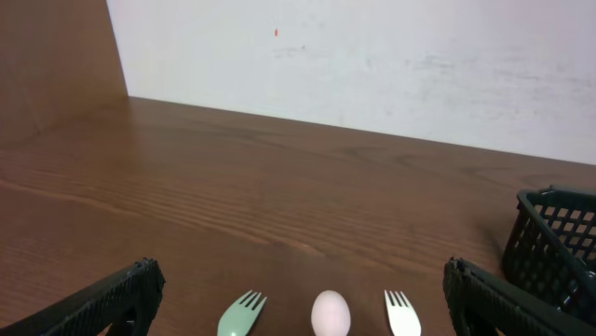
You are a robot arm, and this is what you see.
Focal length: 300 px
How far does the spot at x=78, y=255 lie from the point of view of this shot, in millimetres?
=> Around 304 mm.
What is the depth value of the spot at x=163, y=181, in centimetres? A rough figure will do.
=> About 42 cm from the camera.
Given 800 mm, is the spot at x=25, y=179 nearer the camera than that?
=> Yes.
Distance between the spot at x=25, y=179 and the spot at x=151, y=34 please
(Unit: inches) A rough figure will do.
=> Roughly 15 in.
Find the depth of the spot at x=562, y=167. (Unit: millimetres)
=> 536 mm.
